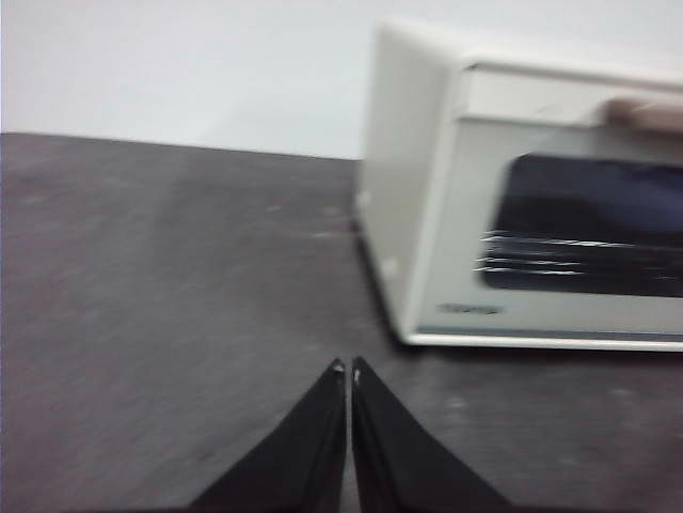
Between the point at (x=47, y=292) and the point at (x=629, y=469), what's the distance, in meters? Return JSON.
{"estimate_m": 0.401}
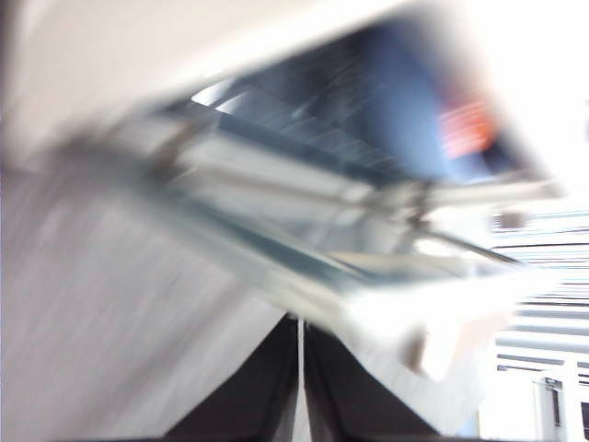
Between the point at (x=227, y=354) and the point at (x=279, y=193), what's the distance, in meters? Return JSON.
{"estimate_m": 0.132}
